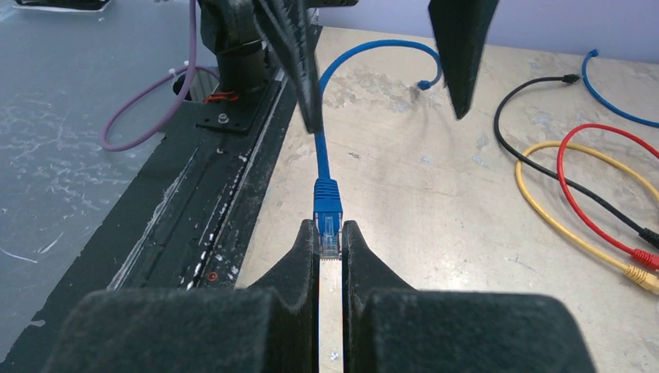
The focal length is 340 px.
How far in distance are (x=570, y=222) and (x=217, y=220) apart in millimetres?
380

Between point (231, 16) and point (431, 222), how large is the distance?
1.042 feet

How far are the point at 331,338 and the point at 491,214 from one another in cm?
22.1

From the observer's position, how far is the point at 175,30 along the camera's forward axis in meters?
0.586

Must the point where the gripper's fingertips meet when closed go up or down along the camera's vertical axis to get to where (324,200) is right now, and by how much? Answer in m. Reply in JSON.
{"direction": "up", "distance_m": 0.022}

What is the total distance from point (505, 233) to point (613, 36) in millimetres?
551

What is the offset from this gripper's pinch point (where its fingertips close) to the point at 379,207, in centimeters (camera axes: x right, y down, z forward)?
(5.0, -0.8, 22.1)

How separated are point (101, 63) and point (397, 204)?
49.5 cm

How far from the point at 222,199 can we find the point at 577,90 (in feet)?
1.882

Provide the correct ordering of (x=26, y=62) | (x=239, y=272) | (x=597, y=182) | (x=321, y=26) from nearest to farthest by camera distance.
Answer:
1. (x=239, y=272)
2. (x=597, y=182)
3. (x=26, y=62)
4. (x=321, y=26)

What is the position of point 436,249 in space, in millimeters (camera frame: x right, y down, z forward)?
(101, 58, 339)

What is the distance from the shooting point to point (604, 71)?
1.922 feet

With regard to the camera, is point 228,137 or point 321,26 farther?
point 321,26

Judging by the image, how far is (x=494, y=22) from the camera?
2.086 ft

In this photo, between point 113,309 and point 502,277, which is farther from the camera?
point 502,277

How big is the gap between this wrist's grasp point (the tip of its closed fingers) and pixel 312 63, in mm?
83

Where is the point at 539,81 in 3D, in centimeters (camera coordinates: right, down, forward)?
(33.2, -17.9, 54.4)

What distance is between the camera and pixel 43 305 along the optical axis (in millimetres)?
276

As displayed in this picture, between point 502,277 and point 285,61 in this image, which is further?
point 502,277

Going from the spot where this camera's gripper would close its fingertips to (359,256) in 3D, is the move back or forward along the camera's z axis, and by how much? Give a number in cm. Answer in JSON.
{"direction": "back", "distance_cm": 3.6}

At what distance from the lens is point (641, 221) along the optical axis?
1.230 feet

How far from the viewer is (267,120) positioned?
45.4 centimetres

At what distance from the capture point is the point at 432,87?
0.525 meters

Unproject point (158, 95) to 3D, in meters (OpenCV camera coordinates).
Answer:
(-0.246, -0.134, 0.466)

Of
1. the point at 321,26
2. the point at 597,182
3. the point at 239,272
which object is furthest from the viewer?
the point at 321,26

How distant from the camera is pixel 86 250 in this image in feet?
1.016

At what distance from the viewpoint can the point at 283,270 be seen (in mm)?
100
